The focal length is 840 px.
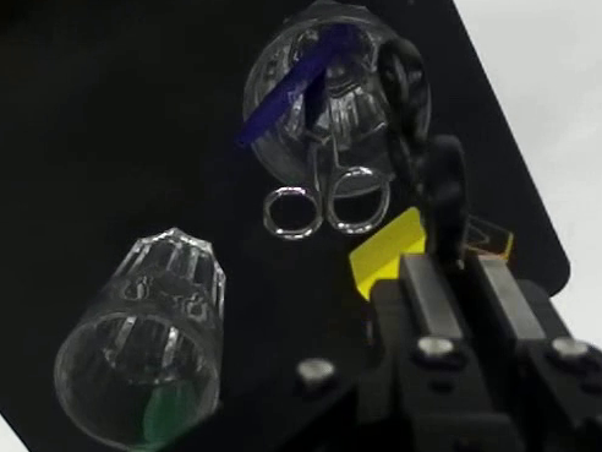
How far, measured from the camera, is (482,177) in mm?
484

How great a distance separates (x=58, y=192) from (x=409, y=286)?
0.371 m

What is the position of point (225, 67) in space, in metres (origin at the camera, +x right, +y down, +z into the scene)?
(-0.042, -0.087, 0.460)

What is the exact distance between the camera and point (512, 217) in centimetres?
49.3

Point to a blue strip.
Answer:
(297, 88)

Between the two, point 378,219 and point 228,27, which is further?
point 378,219

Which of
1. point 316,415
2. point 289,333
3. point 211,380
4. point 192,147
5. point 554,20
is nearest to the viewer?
point 316,415

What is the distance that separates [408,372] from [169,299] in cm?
30.6

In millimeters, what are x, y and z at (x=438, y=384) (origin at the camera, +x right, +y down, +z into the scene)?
(19, 22, 117)

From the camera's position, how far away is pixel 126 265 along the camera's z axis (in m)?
0.469

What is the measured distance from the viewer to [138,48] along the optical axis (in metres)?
0.457

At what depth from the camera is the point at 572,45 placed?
0.454m

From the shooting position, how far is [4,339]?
53.0 cm

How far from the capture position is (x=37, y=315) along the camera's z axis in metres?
0.523

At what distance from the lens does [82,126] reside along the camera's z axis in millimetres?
474

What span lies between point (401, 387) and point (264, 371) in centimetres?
42.8

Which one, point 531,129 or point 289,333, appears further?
point 289,333

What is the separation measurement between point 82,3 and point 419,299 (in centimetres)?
35.4
